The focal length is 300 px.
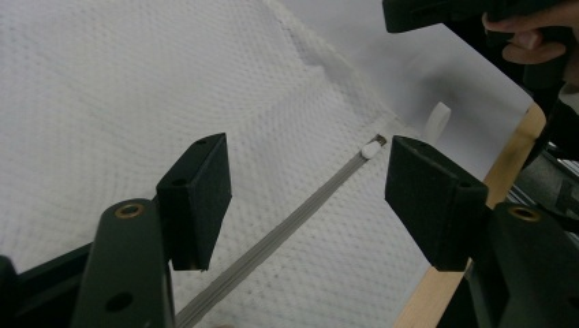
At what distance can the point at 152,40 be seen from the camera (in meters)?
0.231

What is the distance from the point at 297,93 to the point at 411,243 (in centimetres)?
14.6

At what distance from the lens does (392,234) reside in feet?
0.692

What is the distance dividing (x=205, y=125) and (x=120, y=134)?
0.175 feet

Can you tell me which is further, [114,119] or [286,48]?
[286,48]

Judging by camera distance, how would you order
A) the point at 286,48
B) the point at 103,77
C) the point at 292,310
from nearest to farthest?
the point at 292,310 < the point at 103,77 < the point at 286,48

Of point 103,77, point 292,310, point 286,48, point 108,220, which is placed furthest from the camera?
point 286,48

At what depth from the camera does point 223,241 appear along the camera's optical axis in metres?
0.176

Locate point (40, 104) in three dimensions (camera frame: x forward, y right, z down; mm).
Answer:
(184, -156, -37)

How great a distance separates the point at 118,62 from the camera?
0.698 ft

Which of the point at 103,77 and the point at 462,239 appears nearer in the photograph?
the point at 462,239

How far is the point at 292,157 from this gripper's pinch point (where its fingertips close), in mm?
107

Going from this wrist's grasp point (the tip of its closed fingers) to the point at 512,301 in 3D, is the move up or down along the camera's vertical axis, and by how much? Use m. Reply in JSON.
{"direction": "down", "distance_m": 0.024}

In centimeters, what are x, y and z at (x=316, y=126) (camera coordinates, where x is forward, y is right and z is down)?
(23.9, 2.1, -3.0)

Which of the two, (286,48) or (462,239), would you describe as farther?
(286,48)

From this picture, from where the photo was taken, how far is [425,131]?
0.249m

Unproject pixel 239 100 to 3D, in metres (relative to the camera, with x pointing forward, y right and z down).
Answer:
(0.227, -0.038, -0.049)

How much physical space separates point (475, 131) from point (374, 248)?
0.594 feet

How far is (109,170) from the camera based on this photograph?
0.579 feet

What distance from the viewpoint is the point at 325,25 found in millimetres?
303

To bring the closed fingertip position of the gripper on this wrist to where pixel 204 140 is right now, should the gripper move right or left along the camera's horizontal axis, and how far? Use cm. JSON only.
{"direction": "left", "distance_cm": 3.9}

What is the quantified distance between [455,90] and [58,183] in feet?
1.165

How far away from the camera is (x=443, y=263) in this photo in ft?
0.270

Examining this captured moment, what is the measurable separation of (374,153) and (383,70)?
10.8 cm

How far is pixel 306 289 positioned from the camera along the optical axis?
177mm

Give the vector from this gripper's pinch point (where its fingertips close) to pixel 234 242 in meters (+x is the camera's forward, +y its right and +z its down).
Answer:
(0.066, -0.043, 0.045)

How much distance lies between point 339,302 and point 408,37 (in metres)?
0.298
